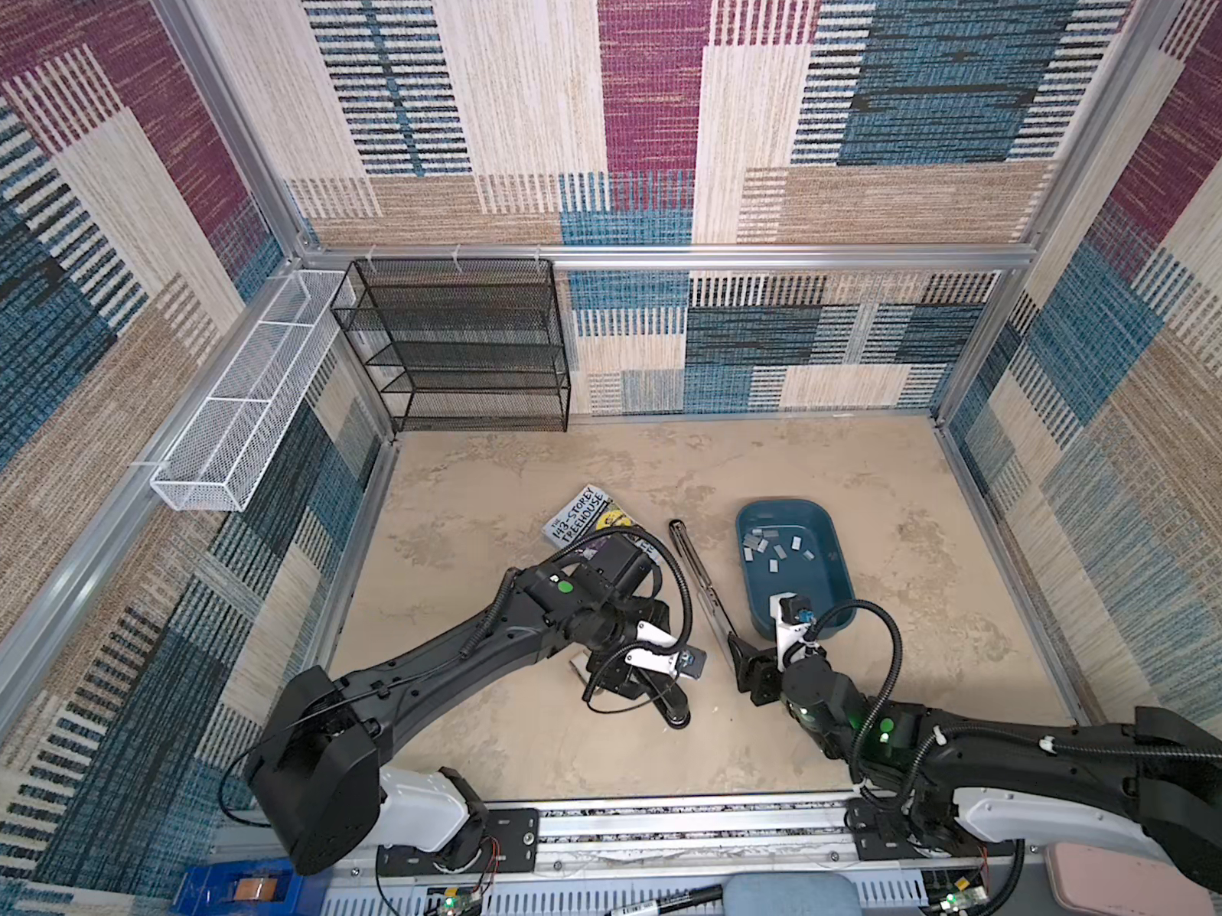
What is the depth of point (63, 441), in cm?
57.0
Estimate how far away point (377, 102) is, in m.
0.793
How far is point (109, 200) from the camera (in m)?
0.622
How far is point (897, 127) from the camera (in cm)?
83.0
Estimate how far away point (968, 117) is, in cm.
82.3
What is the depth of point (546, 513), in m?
1.078
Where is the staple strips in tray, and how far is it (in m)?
(757, 542), 1.027 m
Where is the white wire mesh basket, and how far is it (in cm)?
(209, 470), 70.4 cm
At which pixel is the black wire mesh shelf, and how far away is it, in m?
(449, 340), 1.123 m
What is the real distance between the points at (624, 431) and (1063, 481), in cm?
78.0
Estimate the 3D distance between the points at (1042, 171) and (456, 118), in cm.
87.2
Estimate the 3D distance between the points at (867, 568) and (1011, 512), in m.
0.311
